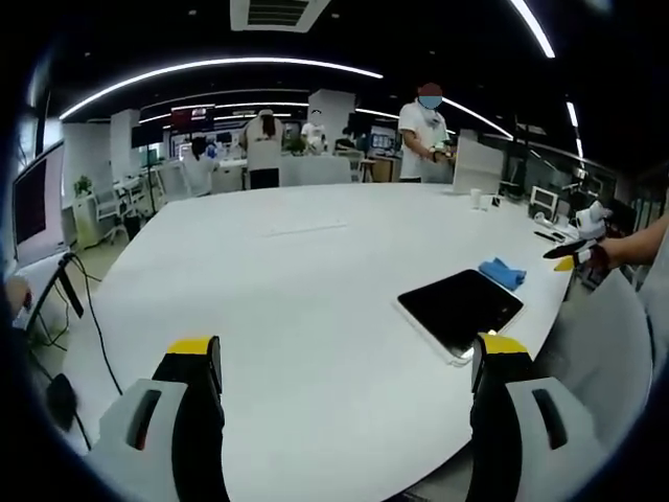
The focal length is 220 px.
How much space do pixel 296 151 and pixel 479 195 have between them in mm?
3291

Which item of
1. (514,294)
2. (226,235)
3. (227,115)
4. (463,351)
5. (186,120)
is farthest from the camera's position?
(227,115)

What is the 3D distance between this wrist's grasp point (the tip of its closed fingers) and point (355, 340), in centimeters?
18.5

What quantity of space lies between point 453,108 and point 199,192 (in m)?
5.919

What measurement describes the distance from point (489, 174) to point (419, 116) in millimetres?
761

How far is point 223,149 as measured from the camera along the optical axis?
4911 millimetres

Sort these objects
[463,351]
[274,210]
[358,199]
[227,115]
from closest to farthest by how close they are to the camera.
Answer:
[463,351]
[274,210]
[358,199]
[227,115]

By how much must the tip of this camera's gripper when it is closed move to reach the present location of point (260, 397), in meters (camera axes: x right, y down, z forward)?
(-0.092, 0.119, 0.076)

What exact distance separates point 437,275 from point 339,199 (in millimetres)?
673

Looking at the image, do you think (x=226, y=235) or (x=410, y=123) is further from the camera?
(x=410, y=123)

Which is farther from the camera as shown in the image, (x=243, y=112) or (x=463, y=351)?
(x=243, y=112)

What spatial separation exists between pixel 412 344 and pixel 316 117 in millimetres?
6037

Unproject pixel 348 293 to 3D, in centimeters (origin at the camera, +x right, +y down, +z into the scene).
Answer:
(1.0, 7.7, 38.8)

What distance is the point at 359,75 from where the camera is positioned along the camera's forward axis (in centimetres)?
405.2

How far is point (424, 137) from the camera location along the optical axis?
5.350 feet

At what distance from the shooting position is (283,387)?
0.713 feet

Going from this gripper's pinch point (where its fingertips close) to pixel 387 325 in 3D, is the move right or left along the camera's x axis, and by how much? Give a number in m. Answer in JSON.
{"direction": "right", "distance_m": 0.069}

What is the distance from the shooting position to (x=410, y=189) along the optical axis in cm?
132.9

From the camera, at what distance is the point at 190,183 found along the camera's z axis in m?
1.794

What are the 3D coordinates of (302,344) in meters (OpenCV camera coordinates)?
(-0.055, 0.129, 0.281)

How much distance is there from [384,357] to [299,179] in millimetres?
1218

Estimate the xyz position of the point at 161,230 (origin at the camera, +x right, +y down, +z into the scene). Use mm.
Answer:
(-701, -74, 641)

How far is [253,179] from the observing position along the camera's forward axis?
1.931 m

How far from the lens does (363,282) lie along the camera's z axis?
417mm

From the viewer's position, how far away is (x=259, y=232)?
0.627m

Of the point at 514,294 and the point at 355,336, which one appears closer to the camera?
the point at 355,336

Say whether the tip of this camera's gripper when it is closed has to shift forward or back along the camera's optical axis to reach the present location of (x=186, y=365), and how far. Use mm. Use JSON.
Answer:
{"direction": "back", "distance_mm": 57}
